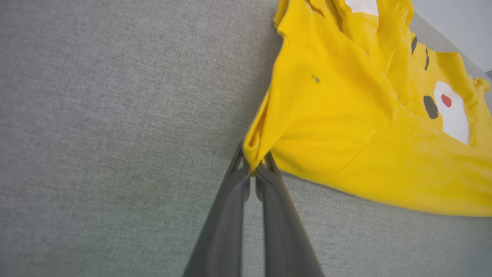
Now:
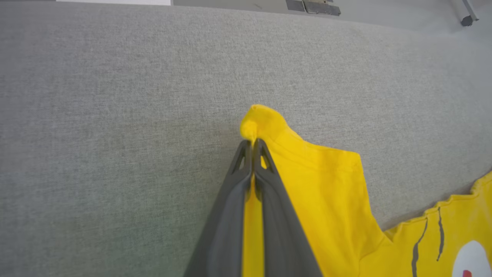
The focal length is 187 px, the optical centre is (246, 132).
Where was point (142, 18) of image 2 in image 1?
out of view
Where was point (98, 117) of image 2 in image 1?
out of view
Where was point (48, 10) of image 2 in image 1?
out of view
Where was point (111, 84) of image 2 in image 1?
out of view
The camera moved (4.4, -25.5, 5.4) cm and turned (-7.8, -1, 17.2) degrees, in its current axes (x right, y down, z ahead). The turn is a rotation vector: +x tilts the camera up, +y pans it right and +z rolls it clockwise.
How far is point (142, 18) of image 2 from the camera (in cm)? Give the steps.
In image 1: out of view, so can't triangulate
Depth by eye ≈ 14.4 cm
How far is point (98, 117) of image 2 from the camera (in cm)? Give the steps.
In image 1: out of view, so can't triangulate
Depth by eye ≈ 11.7 cm
